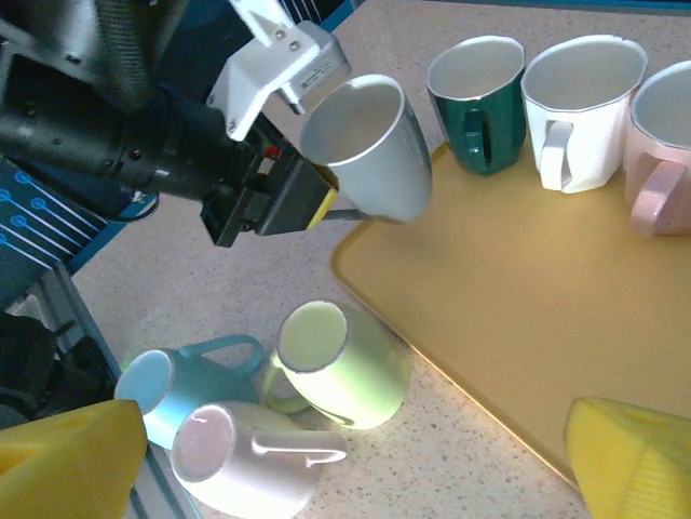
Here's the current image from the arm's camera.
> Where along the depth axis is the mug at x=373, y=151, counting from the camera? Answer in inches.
10.7in
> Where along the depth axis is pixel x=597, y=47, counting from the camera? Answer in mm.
324mm
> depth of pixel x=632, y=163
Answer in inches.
11.6in
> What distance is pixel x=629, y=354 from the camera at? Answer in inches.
11.9in
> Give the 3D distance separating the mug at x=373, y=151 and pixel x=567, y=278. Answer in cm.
20.1cm
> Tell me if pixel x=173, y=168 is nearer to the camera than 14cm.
No
